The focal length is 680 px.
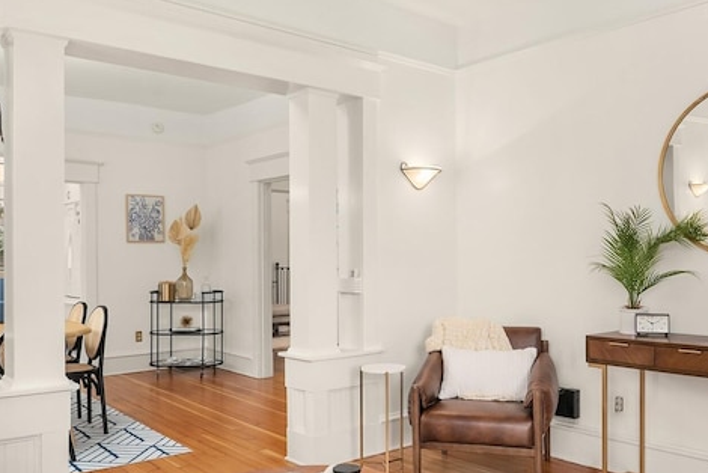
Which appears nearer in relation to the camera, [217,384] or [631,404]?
[631,404]

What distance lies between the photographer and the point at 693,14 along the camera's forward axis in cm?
369

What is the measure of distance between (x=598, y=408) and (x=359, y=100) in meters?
2.48

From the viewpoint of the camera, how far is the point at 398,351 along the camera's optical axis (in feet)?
15.1

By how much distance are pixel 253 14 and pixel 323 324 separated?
1.89 m

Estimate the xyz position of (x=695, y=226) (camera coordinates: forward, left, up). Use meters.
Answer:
(3.58, -1.84, 0.05)

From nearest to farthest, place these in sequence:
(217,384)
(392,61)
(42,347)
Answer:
(42,347), (392,61), (217,384)

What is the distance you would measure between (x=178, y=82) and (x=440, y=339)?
12.2ft

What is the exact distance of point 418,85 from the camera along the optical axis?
4783 millimetres

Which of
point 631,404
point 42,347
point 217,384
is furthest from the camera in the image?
point 217,384

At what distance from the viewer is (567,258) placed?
14.1ft

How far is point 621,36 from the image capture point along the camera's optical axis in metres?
4.04

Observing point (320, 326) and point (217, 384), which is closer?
point (320, 326)

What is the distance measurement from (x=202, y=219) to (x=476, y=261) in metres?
4.24

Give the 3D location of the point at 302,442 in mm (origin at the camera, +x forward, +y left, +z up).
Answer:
(4219, 323, -1283)

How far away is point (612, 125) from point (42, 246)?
3.20 m

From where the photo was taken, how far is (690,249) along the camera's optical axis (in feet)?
12.0

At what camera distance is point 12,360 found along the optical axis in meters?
3.18

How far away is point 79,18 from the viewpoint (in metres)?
3.38

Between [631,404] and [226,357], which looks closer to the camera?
[631,404]

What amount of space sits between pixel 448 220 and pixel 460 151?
20.4 inches

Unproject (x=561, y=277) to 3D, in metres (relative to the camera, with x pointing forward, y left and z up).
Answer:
(4.31, -1.34, -0.27)

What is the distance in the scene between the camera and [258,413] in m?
5.61
